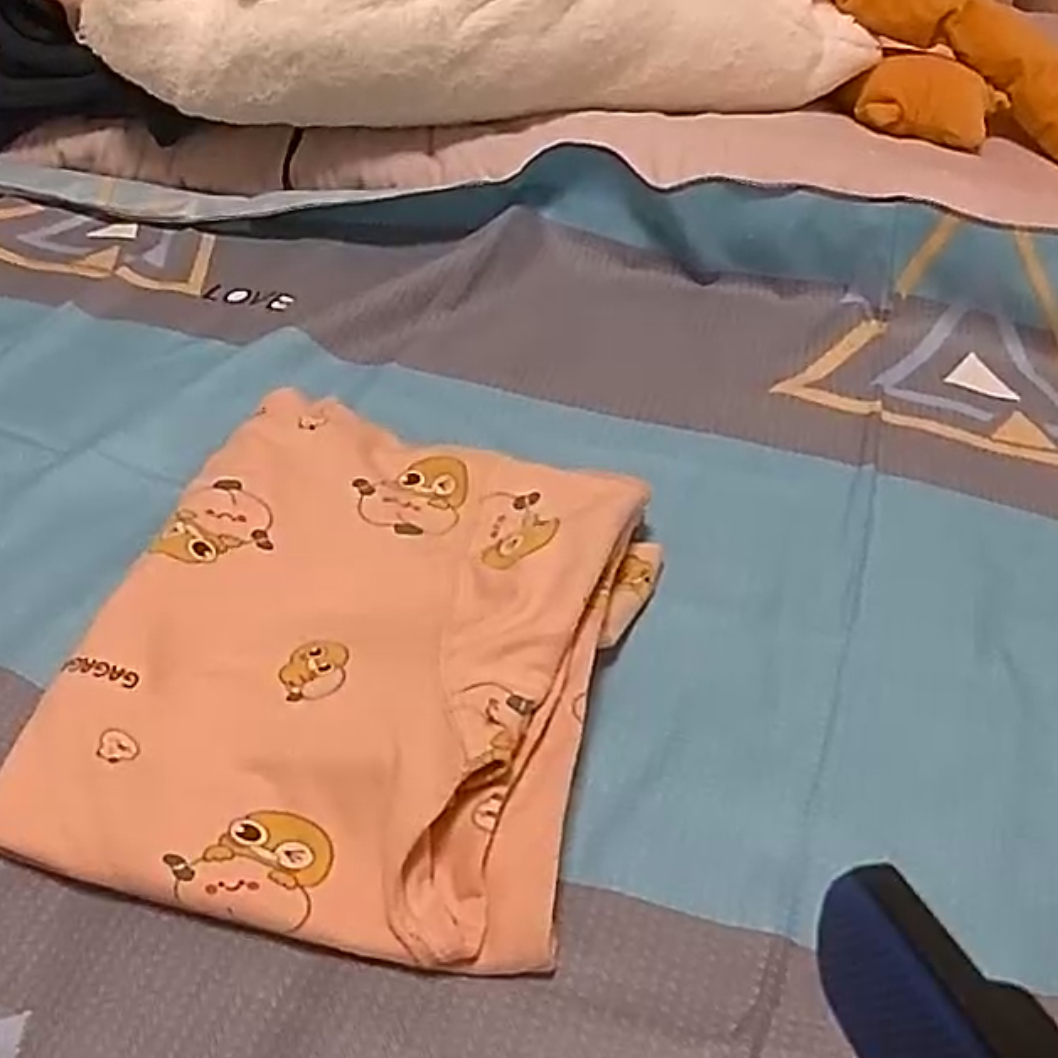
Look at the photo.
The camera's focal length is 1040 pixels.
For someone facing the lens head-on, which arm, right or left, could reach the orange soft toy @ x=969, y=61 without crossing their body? left
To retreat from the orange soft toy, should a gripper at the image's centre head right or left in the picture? left
